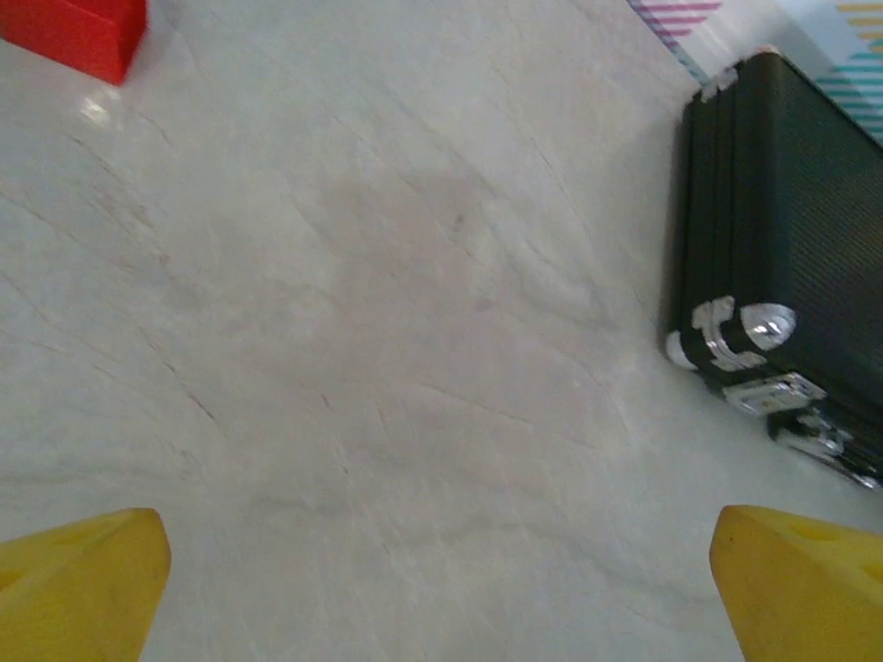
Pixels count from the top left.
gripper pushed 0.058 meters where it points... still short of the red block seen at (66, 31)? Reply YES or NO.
YES.
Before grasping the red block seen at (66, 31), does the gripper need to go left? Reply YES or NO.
YES.
